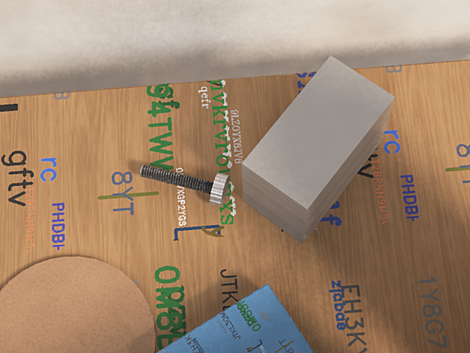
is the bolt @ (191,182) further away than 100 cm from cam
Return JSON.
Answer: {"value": false}
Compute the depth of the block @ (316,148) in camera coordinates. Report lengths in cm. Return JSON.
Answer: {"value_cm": 48.3}
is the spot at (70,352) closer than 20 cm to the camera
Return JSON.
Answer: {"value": false}
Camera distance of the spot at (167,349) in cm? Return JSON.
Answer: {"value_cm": 48.0}
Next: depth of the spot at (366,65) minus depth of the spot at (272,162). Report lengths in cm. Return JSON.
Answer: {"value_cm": 19.4}
